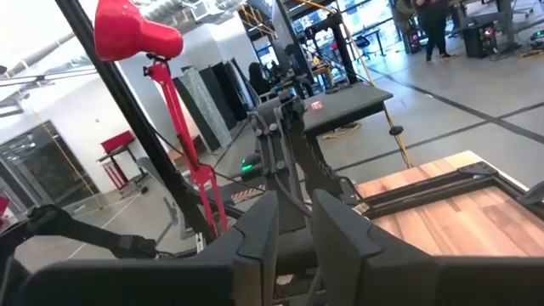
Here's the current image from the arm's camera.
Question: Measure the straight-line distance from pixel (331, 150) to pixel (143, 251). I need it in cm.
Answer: They're about 284.7 cm apart.

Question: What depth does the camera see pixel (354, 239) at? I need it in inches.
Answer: The camera is 2.7 in from pixel (354, 239).

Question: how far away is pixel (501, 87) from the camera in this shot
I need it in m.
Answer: 3.072 m or so.

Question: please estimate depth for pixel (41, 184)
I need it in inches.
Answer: Roughly 185.8 in from the viewpoint.

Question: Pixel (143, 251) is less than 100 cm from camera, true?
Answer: Yes

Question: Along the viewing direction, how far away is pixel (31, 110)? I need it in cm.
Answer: About 481.3 cm from the camera.

